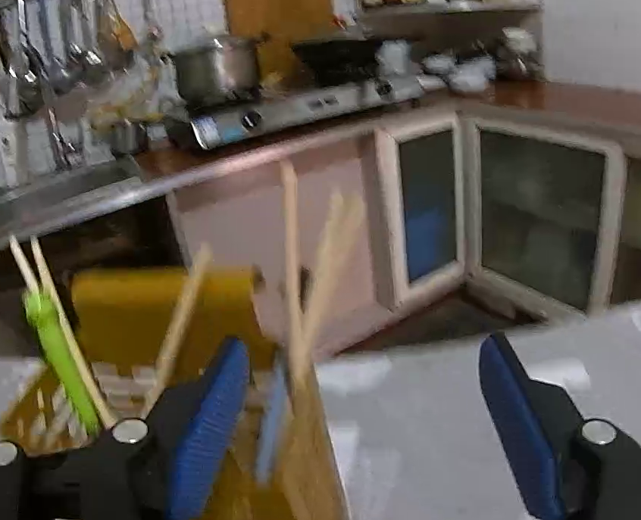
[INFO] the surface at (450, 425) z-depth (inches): 11.9
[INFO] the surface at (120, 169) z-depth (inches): 44.4
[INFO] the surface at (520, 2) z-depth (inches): 56.6
